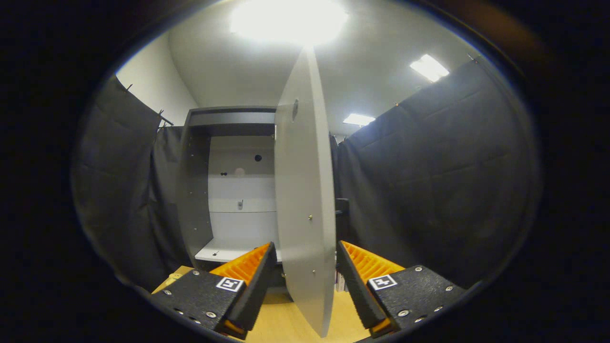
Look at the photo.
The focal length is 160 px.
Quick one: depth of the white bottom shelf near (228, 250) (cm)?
50.2 centimeters.
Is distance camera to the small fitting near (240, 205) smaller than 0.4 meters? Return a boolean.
False
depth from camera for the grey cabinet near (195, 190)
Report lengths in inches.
20.2 inches.
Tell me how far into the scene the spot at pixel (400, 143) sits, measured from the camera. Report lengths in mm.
910 millimeters.
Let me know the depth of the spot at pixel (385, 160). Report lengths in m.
1.062 meters.
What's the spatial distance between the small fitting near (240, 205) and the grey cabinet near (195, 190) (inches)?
9.4 inches.
